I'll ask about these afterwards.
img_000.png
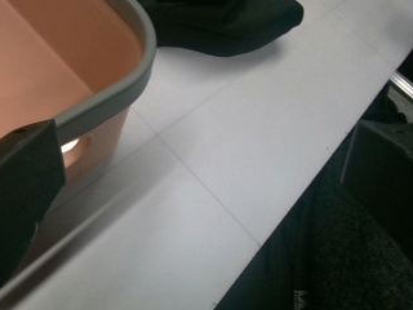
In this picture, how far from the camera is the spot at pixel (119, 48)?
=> ~14.8 cm
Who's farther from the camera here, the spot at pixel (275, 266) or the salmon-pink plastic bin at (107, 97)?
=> the spot at pixel (275, 266)
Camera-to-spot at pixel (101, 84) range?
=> ~18.2 cm
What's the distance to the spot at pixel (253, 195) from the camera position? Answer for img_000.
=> ~21.1 cm
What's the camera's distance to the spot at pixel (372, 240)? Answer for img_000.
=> ~23.2 cm
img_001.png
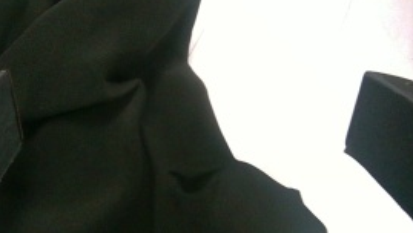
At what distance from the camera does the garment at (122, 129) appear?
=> ~12.0 cm
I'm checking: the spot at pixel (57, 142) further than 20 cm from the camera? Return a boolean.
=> false
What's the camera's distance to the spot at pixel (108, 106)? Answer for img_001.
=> ~11.6 cm
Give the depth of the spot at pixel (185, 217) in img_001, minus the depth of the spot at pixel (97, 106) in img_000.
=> 4.2 cm
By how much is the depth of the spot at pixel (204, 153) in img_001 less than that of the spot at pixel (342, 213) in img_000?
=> 8.2 cm
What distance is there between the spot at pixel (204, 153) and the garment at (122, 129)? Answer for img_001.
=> ~5.8 cm
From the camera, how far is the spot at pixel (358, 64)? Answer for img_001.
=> ~26.4 cm
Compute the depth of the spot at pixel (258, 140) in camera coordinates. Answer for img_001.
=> ~21.4 cm
